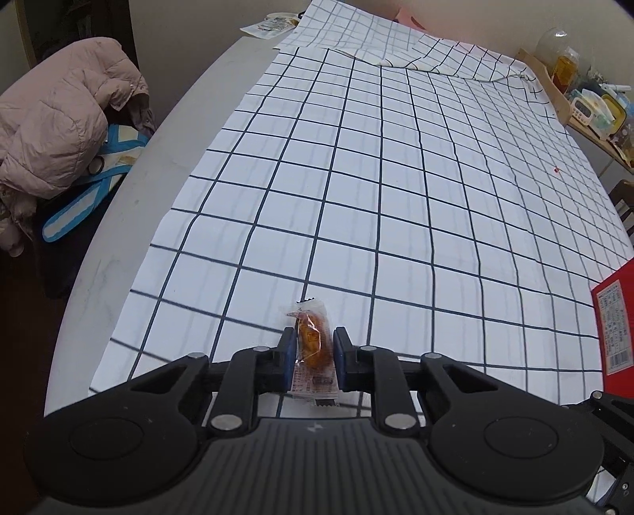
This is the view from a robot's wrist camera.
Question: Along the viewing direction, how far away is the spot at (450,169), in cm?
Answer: I'd say 29 cm.

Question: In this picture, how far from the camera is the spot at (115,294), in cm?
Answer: About 18 cm.

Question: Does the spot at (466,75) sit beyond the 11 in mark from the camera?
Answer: yep

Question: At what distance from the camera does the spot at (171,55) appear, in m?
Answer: Around 0.72 m.

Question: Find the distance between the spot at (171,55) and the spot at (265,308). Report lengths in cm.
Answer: Around 100 cm.

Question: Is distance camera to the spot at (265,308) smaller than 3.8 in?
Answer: nope

